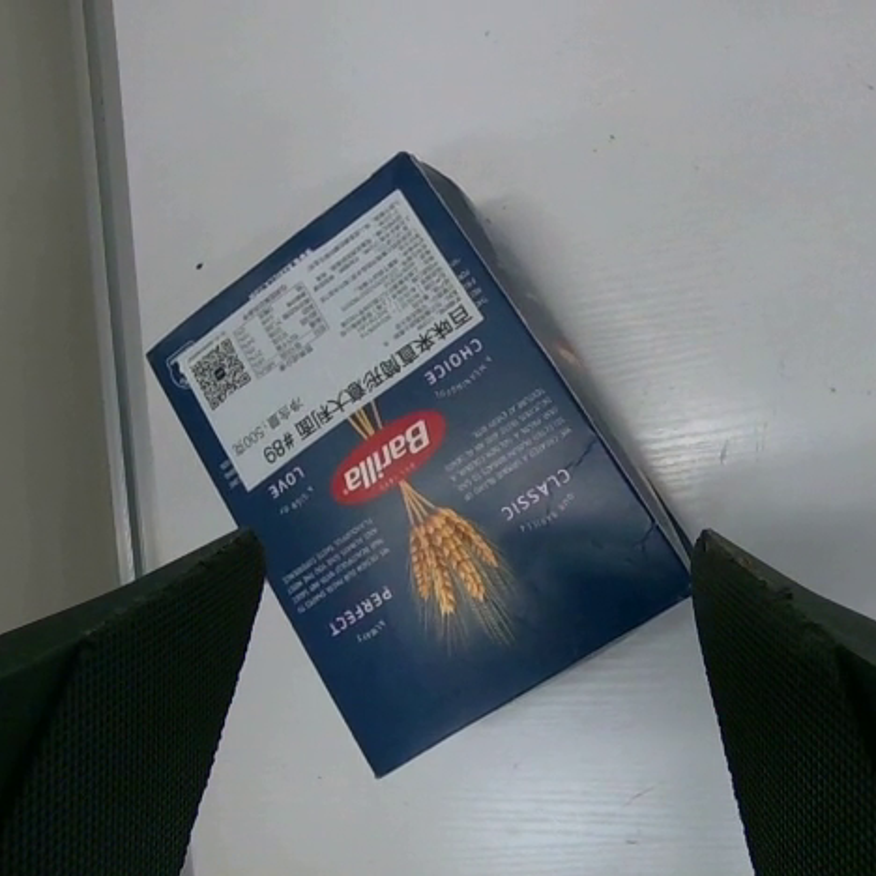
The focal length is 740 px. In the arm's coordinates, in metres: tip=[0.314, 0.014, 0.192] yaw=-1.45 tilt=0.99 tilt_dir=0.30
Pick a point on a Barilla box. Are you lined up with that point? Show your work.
Barilla box: pixel (461, 534)
Where the gripper would land if lowered vertically: (567, 531)
Error right in the picture ≈ -0.037 m
Error up in the picture ≈ -0.001 m
Picture right, in the arm's axes = (cos(yaw), sin(yaw)) = (cos(-1.45), sin(-1.45)) = (0.121, -0.993)
Picture up, in the arm's axes = (-sin(yaw), cos(yaw)) = (0.993, 0.121)
Move = error right · picture right + error up · picture up = -0.037 · (0.121, -0.993) + (-0.001) · (0.993, 0.121) = (-0.005, 0.037) m
New position = tip + move = (0.314, 0.014) + (-0.005, 0.037) = (0.309, 0.051) m
Length of the move = √((-0.005)² + 0.037²) = 0.037 m
Lined up (within 0.02 m)? 0.037 ≥ 0.02, so no
